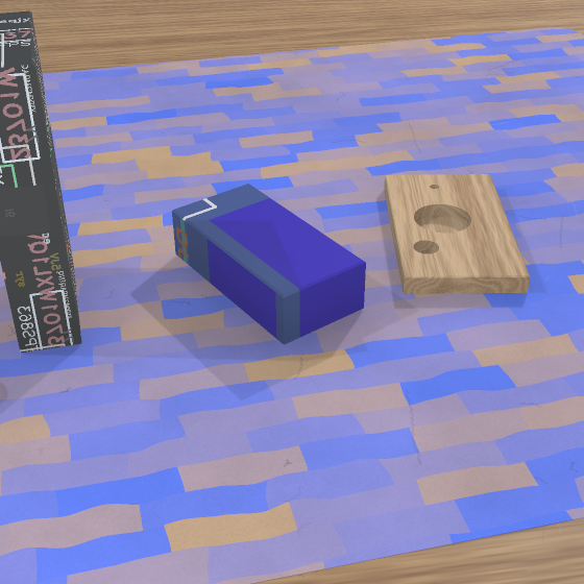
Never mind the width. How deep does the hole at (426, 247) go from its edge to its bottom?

5 millimeters

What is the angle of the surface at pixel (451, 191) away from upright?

90°

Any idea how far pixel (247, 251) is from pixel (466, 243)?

97 millimeters

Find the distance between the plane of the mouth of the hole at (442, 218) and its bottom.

6 millimeters

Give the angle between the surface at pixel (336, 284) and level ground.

90°

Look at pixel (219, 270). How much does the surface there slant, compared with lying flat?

90°

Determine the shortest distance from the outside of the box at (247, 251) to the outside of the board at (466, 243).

20 millimeters

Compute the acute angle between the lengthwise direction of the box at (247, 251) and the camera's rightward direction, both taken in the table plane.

54°

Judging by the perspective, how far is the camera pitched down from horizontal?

35°

